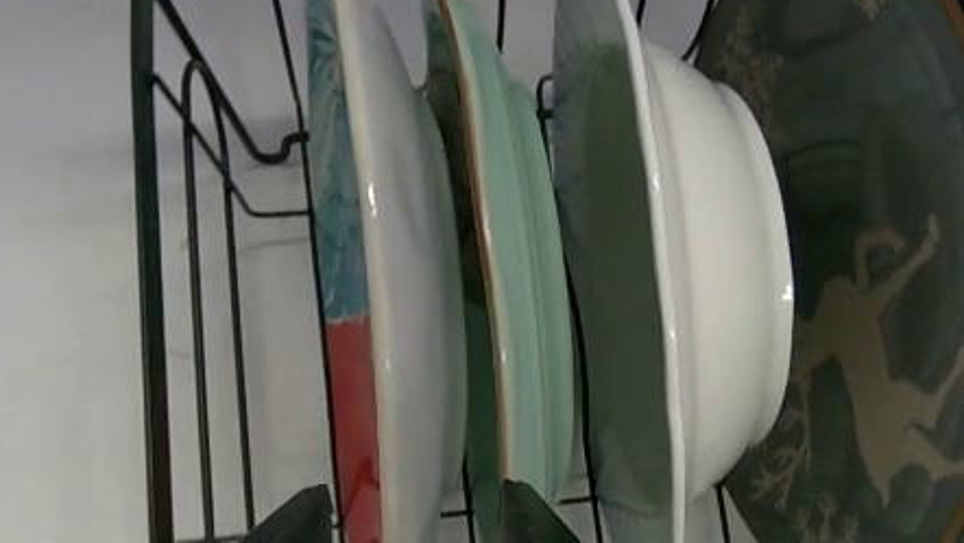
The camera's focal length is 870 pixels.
- the white plate at (x=380, y=188) offset from gripper (L/R): Left by 0.007 metres
- sideways alignment to the green plate at (x=840, y=31): Right by 0.117 metres
- fingertip advance needed to reach the white plate at (x=380, y=188): 0.057 metres
- fingertip advance needed to reach the green plate at (x=840, y=31): 0.149 metres
